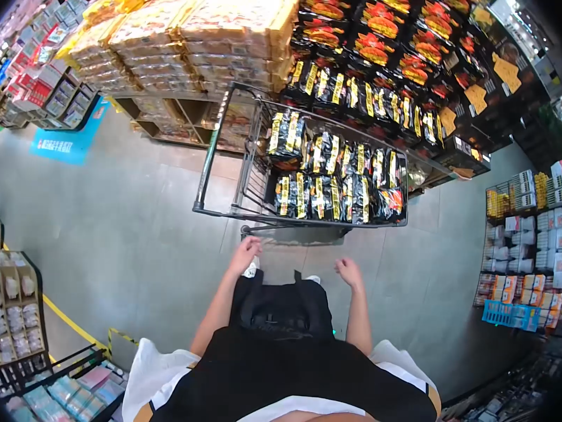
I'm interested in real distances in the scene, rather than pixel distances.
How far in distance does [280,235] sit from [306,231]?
0.185 metres

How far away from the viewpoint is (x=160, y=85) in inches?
30.43

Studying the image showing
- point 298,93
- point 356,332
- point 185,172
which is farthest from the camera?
point 185,172

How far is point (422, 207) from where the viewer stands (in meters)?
1.594

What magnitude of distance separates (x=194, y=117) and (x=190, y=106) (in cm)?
8.3

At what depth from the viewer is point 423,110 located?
776 mm

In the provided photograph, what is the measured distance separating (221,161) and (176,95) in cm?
63.6

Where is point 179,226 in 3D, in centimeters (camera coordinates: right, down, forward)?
(-71.6, 11.1, 140.9)

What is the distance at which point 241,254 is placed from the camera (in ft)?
1.850

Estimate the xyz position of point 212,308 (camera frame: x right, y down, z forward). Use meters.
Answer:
(-0.159, 0.230, 0.457)

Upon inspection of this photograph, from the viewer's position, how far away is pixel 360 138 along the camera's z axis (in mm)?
920

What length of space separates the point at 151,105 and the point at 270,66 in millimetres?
835

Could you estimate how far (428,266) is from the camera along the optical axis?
148.4 cm

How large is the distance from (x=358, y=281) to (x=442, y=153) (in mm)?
728

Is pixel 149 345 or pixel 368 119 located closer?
pixel 149 345

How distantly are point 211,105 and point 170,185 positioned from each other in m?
0.699

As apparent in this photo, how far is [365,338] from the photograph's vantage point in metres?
0.444

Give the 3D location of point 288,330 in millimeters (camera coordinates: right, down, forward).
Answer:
(15, 217, 351)

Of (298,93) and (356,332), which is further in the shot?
(298,93)

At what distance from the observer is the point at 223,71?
656 millimetres

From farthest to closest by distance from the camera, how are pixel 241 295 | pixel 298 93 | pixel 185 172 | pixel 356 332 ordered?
pixel 185 172, pixel 298 93, pixel 241 295, pixel 356 332

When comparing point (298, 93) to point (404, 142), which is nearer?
point (298, 93)

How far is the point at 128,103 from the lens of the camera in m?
0.994
